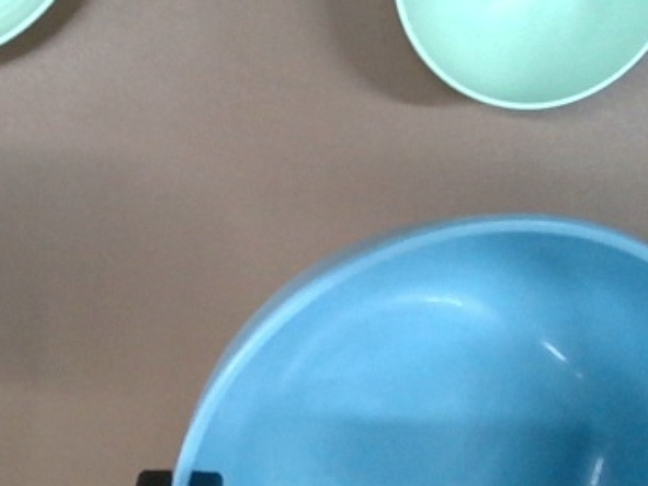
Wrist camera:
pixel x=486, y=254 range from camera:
7 in
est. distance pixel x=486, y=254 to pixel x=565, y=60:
10 in
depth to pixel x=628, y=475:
8 in
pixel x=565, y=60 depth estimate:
15 in
